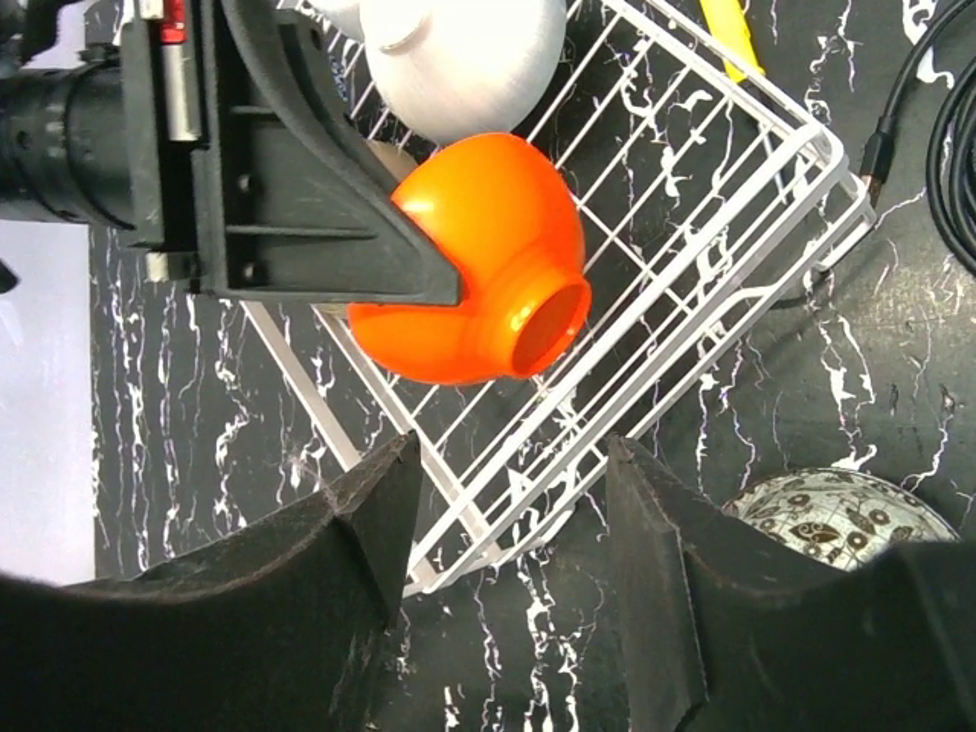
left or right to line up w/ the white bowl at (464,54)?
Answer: left
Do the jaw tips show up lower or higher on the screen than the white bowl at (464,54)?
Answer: lower
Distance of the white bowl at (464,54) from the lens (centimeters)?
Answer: 32.7
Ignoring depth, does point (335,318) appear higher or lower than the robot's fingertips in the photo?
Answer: higher
